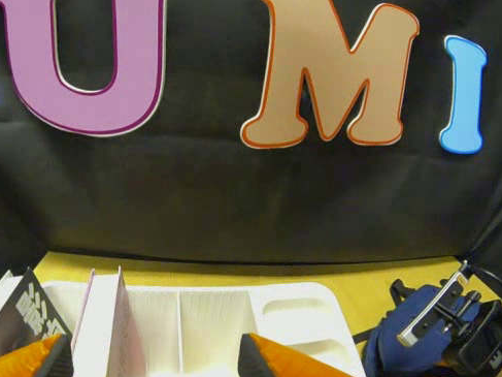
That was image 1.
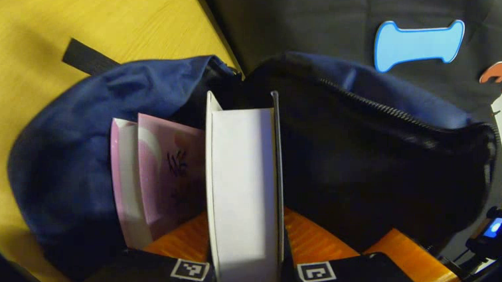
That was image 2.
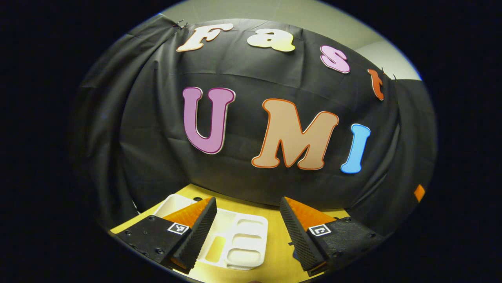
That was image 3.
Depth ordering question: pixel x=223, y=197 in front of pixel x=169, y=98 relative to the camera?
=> no
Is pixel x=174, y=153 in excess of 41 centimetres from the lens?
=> yes
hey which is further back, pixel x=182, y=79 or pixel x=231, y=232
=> pixel x=182, y=79
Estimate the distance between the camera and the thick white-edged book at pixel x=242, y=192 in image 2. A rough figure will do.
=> 9 centimetres
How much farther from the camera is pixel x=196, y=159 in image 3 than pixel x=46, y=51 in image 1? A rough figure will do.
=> 23 centimetres
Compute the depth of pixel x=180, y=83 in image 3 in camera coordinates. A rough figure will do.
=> 45 centimetres
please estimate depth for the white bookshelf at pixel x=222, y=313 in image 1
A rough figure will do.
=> 37 centimetres
